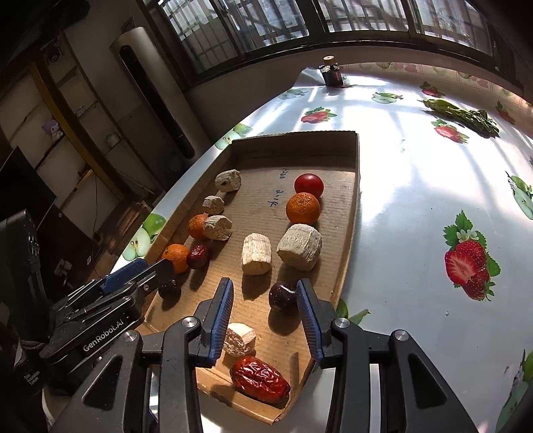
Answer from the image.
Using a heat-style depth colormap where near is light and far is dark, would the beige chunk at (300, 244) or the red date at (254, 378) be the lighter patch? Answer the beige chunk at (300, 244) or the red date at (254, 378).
The red date.
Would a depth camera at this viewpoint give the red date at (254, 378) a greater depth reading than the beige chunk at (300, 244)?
No.
